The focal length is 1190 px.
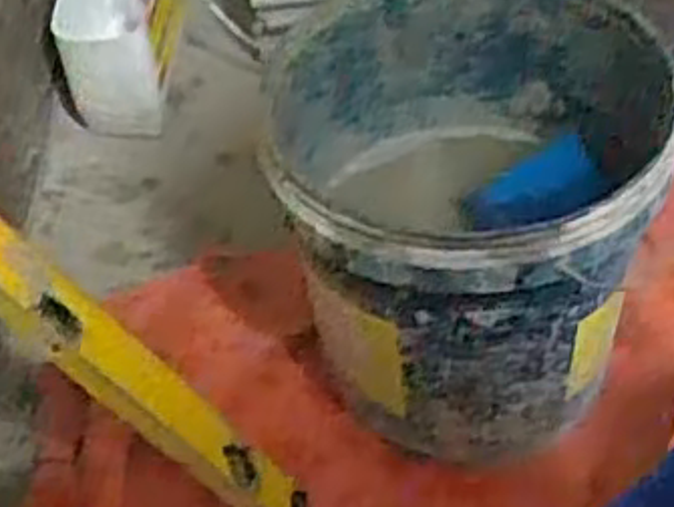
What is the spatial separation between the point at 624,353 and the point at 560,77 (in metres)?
0.262

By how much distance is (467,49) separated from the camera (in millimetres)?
1055

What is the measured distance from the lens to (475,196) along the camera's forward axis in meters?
1.136

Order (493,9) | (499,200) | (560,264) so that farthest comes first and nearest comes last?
1. (499,200)
2. (493,9)
3. (560,264)

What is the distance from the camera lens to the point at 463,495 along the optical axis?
43.24 inches

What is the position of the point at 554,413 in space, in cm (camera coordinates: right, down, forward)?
(18.9, 13.9, 102.5)

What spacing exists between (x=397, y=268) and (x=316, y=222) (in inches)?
2.72

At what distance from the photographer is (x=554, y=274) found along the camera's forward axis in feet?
2.695

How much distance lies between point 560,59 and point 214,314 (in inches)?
15.48

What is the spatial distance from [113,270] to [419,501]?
17.10 inches

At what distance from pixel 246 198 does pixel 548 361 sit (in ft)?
1.711

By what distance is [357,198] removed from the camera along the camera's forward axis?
1149mm

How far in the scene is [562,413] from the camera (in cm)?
102.9

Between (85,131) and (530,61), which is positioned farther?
(85,131)

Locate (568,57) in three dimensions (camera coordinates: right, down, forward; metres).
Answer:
(0.203, -0.172, 1.054)

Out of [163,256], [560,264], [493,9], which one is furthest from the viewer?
[163,256]

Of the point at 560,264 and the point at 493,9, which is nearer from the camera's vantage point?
the point at 560,264

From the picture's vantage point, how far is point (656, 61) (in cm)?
103.9

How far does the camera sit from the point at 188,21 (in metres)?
1.464

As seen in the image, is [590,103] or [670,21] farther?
[670,21]

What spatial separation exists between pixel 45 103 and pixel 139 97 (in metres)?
0.128

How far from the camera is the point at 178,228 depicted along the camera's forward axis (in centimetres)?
133.7

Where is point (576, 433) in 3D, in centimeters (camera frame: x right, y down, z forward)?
(22.1, 16.6, 108.4)
